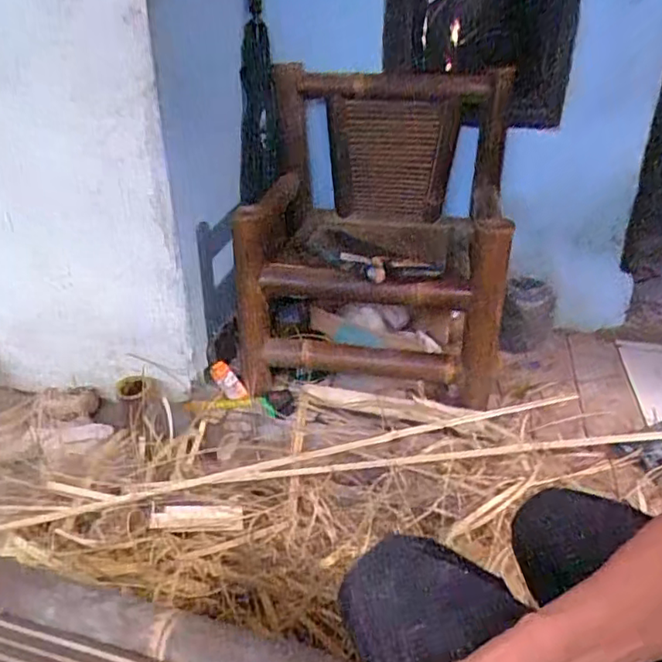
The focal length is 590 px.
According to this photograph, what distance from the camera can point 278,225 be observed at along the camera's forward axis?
1435 mm

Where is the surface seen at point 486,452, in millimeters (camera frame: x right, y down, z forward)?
(319, 248, 1206)

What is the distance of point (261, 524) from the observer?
108.5 centimetres

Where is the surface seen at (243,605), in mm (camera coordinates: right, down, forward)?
(-138, 437, 938)

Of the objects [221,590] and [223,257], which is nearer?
[221,590]

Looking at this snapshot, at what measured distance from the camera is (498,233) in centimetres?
150.6

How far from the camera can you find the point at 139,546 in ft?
3.14

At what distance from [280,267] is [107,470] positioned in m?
0.55

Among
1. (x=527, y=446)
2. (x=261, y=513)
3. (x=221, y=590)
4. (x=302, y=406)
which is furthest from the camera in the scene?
(x=302, y=406)

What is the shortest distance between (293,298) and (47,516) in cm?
67.1

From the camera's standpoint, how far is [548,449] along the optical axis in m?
1.21

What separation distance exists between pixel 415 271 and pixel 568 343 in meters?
0.64

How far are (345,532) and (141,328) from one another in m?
0.66

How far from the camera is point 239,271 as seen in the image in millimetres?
1408

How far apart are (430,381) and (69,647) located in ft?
3.13

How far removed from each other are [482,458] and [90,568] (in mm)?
735

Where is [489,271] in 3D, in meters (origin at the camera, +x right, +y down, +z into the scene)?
(0.409, -0.155, 1.526)

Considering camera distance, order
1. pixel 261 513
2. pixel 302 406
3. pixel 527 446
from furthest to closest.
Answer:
pixel 302 406 → pixel 527 446 → pixel 261 513

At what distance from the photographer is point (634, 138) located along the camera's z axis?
149.6cm

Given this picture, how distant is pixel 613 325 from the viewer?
66.12 inches

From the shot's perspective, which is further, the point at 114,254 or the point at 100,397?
the point at 100,397

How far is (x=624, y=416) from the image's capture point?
4.642 ft

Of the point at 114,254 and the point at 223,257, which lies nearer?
the point at 114,254
